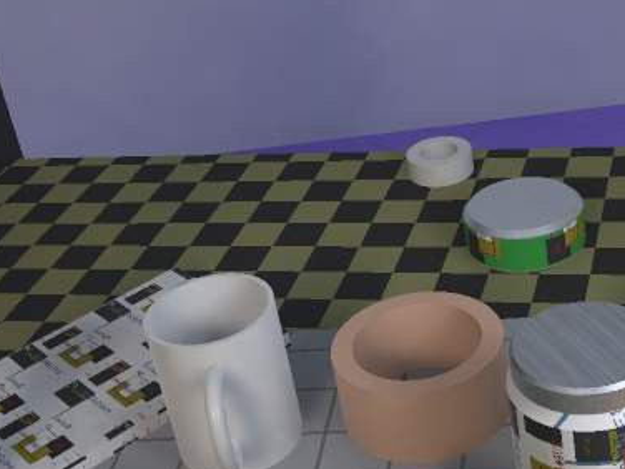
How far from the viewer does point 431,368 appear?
750mm

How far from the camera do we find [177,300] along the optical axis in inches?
28.02

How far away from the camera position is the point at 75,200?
3.476 ft

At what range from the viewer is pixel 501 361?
2.220ft

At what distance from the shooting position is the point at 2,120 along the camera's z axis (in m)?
1.143

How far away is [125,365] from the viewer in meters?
0.796
